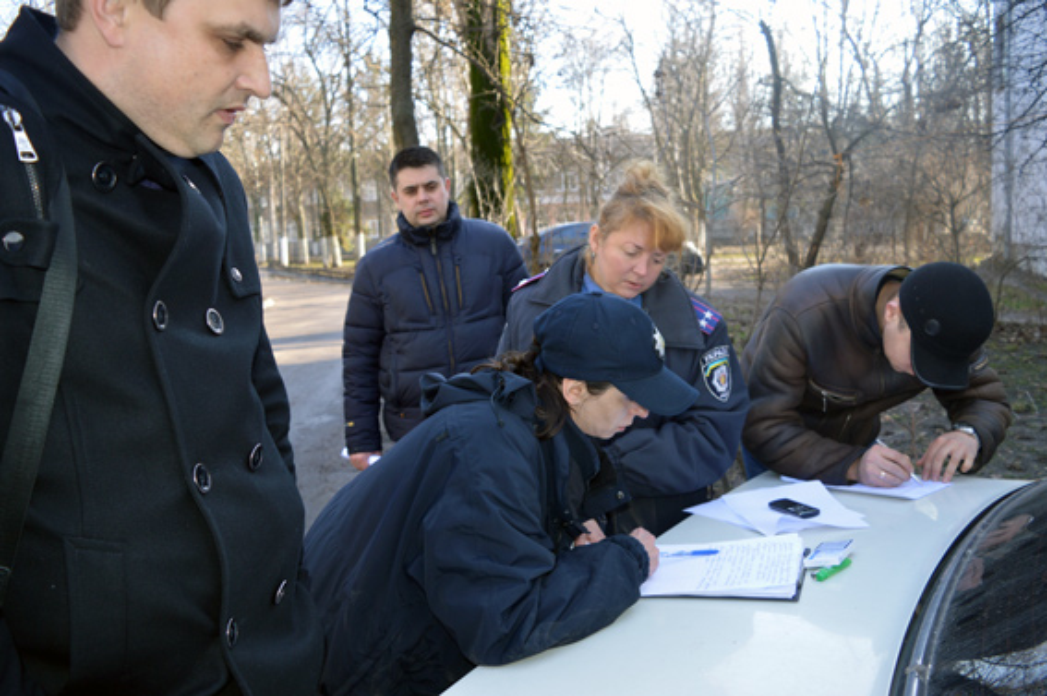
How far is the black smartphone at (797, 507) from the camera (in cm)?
257.8
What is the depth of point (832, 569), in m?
2.068
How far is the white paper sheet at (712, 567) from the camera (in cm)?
207.4
